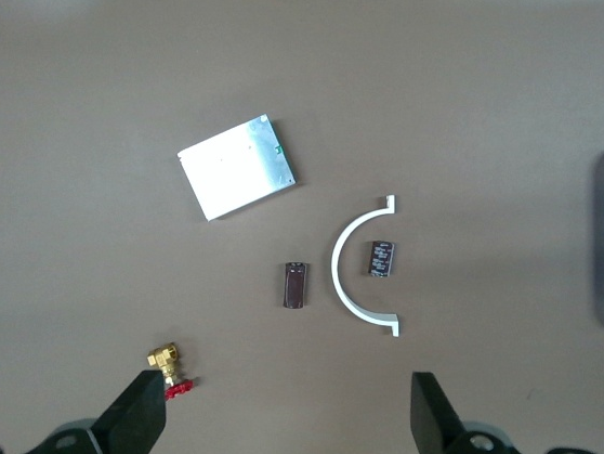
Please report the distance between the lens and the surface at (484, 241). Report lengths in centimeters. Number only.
59.6

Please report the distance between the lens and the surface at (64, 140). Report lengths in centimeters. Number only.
60.7

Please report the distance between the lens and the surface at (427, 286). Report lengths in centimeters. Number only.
60.5

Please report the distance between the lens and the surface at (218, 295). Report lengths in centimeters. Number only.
61.9

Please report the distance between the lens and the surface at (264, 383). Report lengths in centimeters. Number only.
62.7

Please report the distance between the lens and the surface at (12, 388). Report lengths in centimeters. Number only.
64.3

